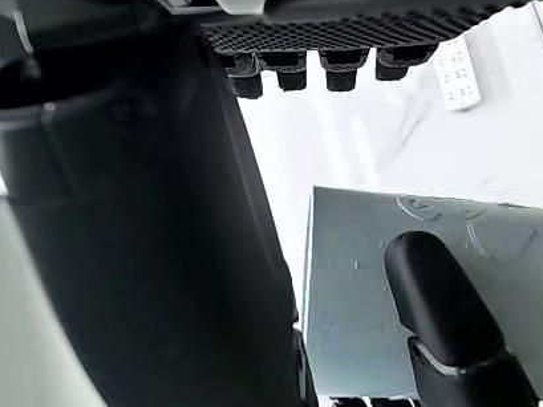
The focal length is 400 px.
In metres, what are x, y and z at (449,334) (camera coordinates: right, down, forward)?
(0.047, 0.035, 0.107)

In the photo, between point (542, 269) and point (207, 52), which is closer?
point (207, 52)

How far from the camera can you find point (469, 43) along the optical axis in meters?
0.812

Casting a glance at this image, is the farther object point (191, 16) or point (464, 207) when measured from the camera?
point (464, 207)

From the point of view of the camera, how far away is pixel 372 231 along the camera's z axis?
5.20 inches

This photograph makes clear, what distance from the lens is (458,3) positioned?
0.060 metres

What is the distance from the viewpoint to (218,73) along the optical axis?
6.3 cm

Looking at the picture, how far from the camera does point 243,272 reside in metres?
0.066

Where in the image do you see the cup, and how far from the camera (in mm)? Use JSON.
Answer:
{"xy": [495, 294], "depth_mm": 123}

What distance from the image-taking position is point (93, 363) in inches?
2.38

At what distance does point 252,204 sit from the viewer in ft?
0.224

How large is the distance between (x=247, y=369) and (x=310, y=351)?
68 millimetres

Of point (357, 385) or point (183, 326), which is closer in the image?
point (183, 326)

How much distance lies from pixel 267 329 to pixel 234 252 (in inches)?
0.64

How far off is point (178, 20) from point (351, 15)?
0.028m

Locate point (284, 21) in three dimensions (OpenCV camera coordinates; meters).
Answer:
(0.002, -0.032, 0.067)

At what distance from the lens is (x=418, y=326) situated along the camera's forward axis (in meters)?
0.112

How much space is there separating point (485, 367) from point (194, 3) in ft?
0.356
